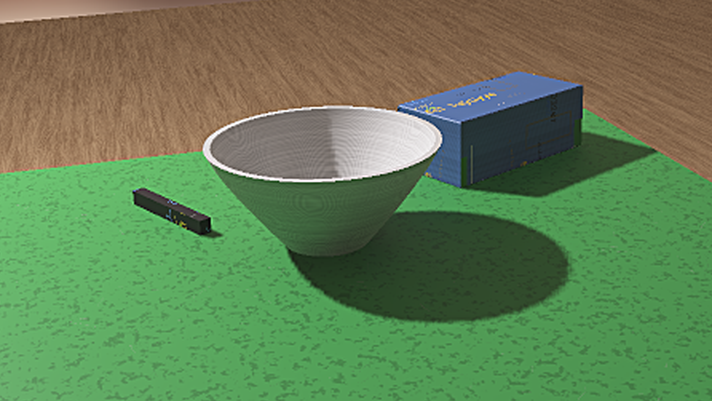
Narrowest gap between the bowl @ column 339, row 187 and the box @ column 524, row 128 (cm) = 5
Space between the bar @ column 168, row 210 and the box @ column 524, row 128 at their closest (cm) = 17
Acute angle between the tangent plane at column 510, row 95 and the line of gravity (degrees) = 90
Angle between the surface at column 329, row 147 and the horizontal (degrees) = 56
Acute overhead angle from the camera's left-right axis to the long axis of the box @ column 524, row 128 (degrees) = 40
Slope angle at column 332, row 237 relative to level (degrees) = 52
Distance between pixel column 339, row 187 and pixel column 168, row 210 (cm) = 17
